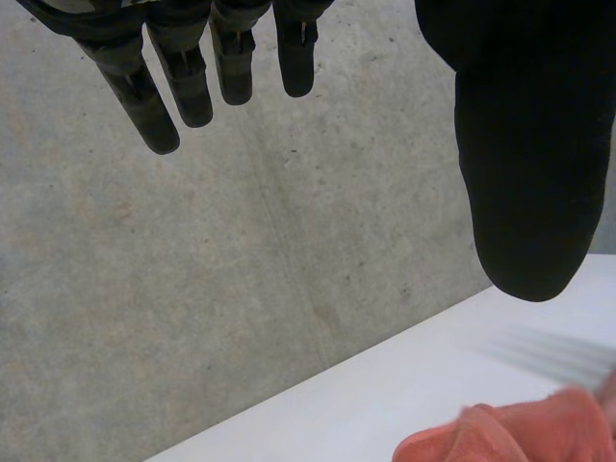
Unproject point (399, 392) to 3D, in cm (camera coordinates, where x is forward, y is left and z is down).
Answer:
(60.9, -14.7, 25.6)

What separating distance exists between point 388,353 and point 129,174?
22.64 inches

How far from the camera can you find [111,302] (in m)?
0.631

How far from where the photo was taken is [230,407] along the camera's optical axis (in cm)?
68.8

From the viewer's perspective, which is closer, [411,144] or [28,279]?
[28,279]

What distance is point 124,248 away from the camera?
2.094 ft

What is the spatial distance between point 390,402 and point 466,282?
0.387m

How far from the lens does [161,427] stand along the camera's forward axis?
651 mm

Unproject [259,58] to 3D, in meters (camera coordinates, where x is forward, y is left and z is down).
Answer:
(0.716, 0.094, -0.335)

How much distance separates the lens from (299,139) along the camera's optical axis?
73.9cm

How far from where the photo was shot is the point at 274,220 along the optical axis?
722mm

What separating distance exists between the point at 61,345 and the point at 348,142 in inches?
24.73

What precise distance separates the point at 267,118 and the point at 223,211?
0.195 m

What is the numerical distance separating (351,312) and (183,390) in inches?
13.65

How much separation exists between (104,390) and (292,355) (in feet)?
1.071

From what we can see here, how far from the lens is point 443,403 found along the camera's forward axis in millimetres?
554

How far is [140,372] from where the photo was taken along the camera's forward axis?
2.109ft

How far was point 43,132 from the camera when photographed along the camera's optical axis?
0.601 metres

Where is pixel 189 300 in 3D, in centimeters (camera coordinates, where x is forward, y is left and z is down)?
(67.0, 21.3, 11.8)
